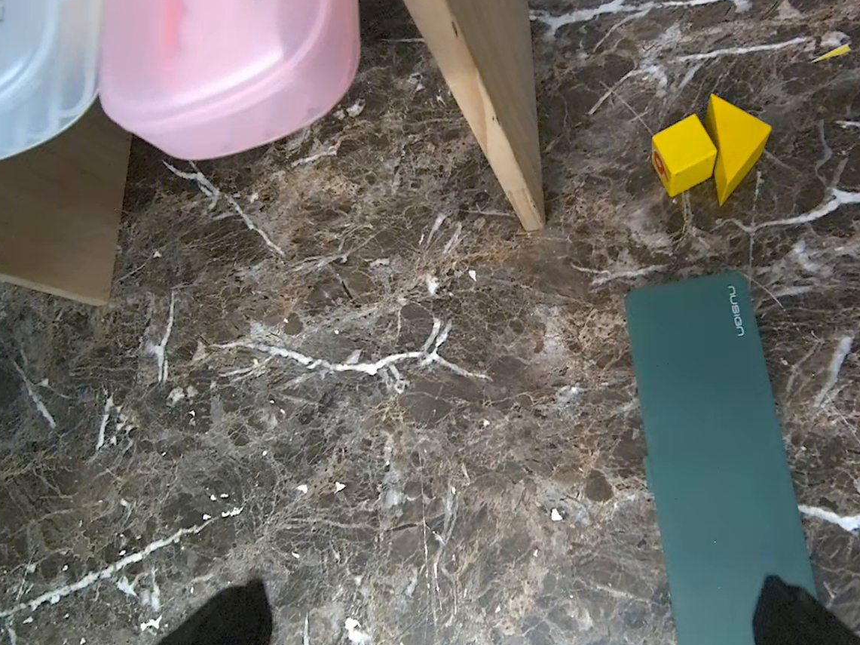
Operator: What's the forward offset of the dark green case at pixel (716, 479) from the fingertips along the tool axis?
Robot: 14.2 cm
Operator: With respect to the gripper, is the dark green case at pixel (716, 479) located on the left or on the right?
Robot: Right
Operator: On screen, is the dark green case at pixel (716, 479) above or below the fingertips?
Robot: Above
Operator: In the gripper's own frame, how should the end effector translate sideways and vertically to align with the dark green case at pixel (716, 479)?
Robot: Right: 11.0 cm, down: 10.3 cm
